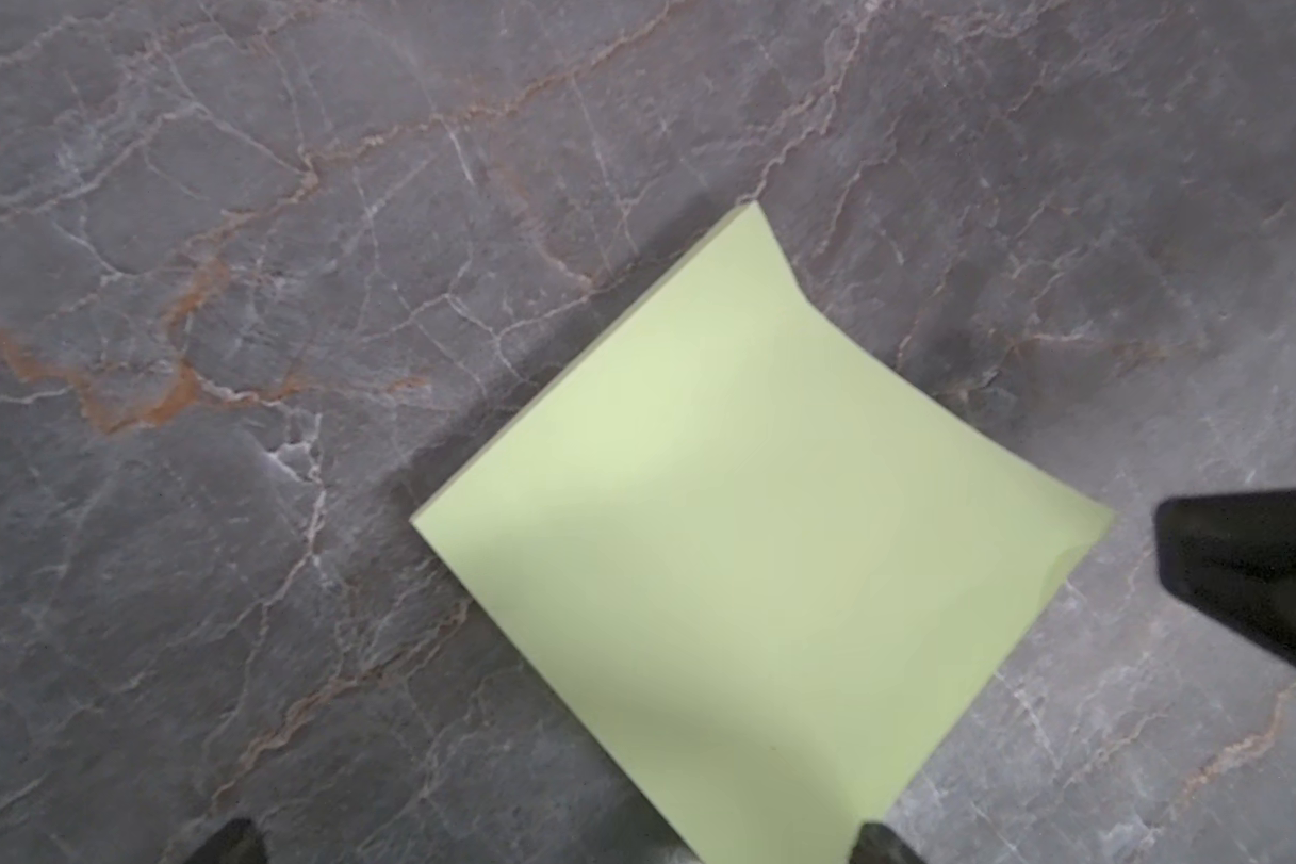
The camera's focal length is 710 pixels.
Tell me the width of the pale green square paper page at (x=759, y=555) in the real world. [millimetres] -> I'd estimate 89mm.
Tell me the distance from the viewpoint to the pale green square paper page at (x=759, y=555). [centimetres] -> It's about 12.1cm away.
